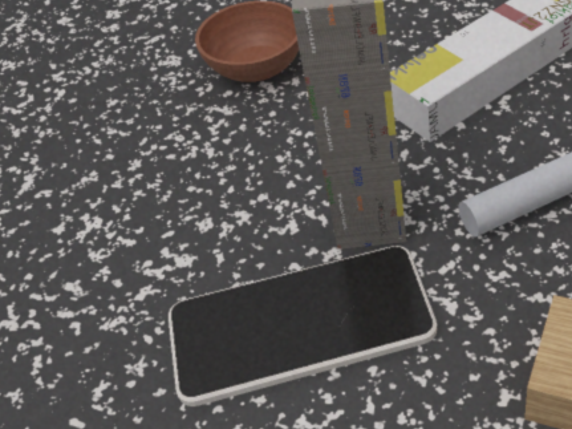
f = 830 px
How far into the scene is the box located at 499,51, counting from the camera? (in inches)

Approximately 23.8 inches.

the depth at the spot at pixel 267,16? (in inches)

Approximately 27.7 inches.

Not the pixel distance, the real one: how far is the spot at pixel 267,16 from the box located at 499,51? (in inches)

Approximately 8.0 inches.

Which one is more distant from the lens: the spot at pixel 86,31 or the spot at pixel 388,292?

The spot at pixel 86,31.

Measure how far the phone located at 297,324 and the spot at pixel 388,292 are from each other. (in inches)

Approximately 2.3 inches.

Distance from camera to the phone located at 297,324: does it exceed 50 inches?

Nope.

